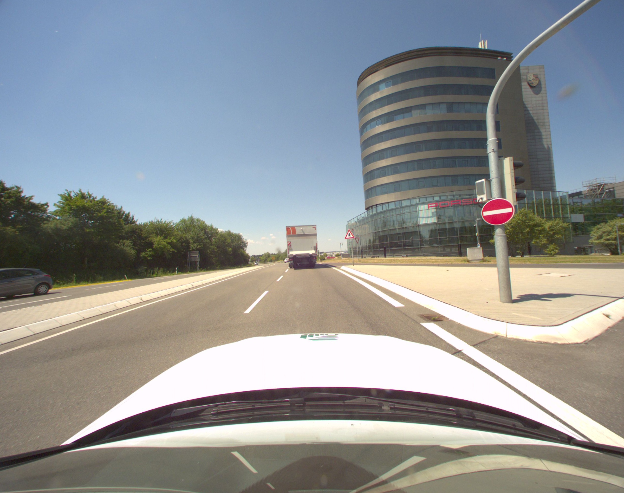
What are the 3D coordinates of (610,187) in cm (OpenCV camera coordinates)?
(6208, -1198, 4920)

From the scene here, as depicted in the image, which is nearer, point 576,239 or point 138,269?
point 138,269

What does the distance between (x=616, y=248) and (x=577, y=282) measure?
45235 mm

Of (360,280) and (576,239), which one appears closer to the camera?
(360,280)

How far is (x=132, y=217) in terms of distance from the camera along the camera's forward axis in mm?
38307

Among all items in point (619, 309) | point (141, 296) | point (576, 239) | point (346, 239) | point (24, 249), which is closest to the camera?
point (619, 309)

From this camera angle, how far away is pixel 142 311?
6433mm

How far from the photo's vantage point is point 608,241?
34429 mm

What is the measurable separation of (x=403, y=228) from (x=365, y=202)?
15.8m

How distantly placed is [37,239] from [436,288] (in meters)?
36.9

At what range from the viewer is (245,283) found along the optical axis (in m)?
11.9

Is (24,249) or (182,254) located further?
(182,254)

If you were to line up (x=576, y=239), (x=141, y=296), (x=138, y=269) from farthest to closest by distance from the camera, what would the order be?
(x=576, y=239) → (x=138, y=269) → (x=141, y=296)

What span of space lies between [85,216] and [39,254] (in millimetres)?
6280

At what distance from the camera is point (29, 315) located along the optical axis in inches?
231

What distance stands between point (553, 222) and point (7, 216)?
59.6 metres

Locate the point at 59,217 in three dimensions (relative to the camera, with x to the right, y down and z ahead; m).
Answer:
(-30.15, -3.26, 27.38)

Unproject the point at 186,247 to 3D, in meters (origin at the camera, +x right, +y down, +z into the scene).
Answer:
(-26.60, 0.54, 47.78)

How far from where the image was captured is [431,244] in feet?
115

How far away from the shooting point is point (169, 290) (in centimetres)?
947

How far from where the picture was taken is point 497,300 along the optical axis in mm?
5498

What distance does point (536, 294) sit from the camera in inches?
241

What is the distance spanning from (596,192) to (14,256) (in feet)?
311
